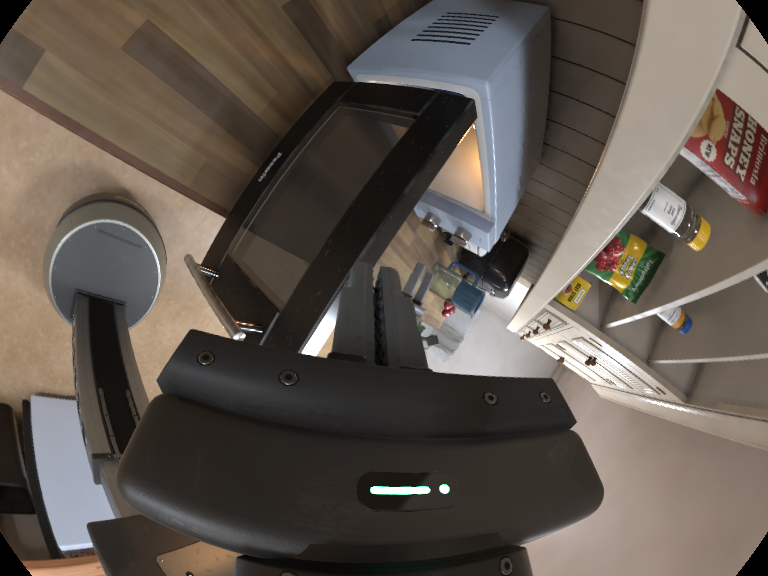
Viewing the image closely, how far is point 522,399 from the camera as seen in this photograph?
65 millimetres

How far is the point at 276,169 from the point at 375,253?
0.181 m

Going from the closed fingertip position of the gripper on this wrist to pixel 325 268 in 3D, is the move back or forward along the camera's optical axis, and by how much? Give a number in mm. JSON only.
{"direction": "forward", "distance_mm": 78}

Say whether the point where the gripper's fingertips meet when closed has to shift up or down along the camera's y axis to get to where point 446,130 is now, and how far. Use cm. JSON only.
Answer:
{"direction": "up", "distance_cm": 14.1}

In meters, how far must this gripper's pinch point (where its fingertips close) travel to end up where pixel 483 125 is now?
0.273

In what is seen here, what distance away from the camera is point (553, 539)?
862 millimetres

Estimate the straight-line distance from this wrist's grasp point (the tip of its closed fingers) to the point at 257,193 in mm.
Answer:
236

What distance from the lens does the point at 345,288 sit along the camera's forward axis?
118 millimetres

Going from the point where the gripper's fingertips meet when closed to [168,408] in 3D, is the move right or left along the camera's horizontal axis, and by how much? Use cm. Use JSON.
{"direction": "left", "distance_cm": 3.6}

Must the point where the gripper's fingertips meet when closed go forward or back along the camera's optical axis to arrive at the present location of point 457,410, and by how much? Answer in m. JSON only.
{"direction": "back", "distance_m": 0.094}

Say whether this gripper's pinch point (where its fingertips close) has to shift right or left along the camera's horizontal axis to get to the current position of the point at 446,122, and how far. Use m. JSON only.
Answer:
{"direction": "right", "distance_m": 0.066}

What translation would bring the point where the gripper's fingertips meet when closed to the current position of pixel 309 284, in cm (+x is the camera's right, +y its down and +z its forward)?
(-5.9, 0.1, 8.0)

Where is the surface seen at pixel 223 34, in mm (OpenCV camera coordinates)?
(-181, -285, 174)

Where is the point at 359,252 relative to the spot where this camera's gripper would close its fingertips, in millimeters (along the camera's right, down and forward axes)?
(-14, -24, 69)

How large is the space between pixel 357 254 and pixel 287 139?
0.214m

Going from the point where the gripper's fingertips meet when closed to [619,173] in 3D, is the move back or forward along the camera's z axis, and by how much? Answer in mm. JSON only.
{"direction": "forward", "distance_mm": 19}

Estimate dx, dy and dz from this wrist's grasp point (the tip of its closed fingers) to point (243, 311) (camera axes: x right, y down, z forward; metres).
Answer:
(-0.139, 0.029, 0.105)

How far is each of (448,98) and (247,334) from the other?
12.44 inches

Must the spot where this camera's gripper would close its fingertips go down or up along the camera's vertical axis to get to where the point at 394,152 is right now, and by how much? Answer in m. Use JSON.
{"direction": "up", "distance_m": 0.122}

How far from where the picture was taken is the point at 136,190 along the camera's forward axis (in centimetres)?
73.6
